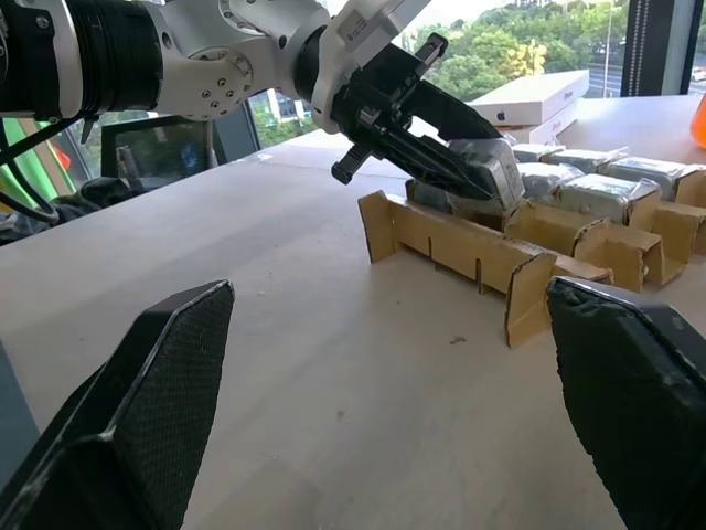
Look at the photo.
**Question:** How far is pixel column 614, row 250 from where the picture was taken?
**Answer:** 0.224 m

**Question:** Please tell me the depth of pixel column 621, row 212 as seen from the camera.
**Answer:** 0.233 m

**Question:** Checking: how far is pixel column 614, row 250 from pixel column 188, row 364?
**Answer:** 0.224 m

